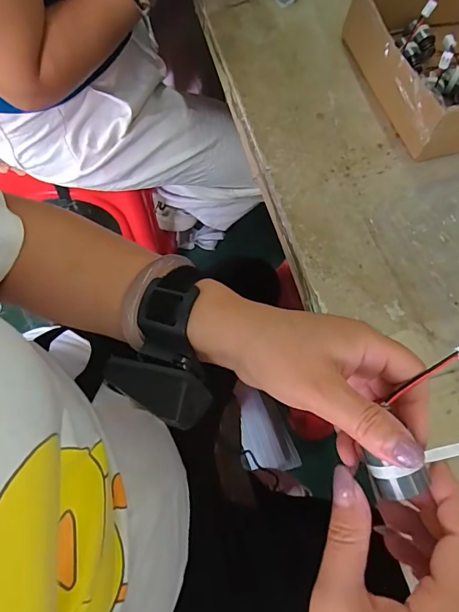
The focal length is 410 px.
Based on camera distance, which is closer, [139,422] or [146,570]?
[146,570]

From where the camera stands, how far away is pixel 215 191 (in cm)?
72.3

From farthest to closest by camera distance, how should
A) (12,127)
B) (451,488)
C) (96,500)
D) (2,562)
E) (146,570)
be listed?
(12,127), (146,570), (96,500), (451,488), (2,562)

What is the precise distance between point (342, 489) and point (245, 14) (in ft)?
1.738

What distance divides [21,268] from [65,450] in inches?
4.86

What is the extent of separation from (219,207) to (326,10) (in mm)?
483

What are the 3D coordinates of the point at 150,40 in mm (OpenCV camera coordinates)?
(-137, -470, 691)

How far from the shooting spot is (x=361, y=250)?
38.5 centimetres

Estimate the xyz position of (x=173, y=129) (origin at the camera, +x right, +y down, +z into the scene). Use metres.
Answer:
(-0.085, -0.275, 0.613)

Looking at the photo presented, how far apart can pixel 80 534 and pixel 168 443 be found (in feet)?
0.395

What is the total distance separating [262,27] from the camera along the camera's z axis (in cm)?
47.4

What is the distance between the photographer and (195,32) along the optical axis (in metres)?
0.952

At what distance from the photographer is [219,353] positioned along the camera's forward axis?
24.8cm

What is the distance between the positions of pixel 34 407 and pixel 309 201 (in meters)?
0.304

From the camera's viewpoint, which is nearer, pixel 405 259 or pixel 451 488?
pixel 451 488

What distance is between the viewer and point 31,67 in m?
0.422

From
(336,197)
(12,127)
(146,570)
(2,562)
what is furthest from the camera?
(12,127)

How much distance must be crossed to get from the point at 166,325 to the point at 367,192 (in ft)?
0.887

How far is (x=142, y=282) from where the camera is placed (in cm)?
27.1

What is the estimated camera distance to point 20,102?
1.567ft

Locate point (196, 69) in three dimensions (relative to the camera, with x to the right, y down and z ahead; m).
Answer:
(-0.088, -0.658, 1.083)

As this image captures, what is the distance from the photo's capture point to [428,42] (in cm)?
44.6

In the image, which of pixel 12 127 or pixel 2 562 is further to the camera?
pixel 12 127
